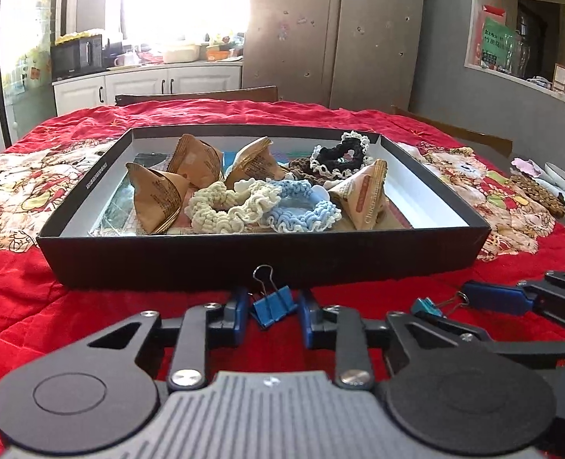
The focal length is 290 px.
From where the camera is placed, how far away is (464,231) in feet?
0.577

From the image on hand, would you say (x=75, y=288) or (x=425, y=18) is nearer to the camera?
(x=75, y=288)

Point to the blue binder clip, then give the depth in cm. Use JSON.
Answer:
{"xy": [273, 307], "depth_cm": 14.6}

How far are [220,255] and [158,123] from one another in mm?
385

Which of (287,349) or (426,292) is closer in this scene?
(287,349)

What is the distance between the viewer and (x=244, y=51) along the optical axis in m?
1.185

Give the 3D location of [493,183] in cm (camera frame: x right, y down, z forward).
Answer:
(34.1, -7.2, 37.2)

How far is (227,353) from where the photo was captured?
138mm

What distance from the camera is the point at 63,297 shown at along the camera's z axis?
0.146 m

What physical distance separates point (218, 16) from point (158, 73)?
690 millimetres

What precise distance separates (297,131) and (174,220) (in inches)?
7.71

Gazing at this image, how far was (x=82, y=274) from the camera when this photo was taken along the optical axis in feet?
0.468

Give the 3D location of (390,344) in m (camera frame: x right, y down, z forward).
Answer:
(0.036, 0.038, 0.086)

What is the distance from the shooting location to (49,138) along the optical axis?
14.99 inches

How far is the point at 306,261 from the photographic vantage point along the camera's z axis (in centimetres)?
16.3

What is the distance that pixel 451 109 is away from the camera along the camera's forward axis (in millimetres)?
1140

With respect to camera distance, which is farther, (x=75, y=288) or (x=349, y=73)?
(x=349, y=73)

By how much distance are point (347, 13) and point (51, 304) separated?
1539mm
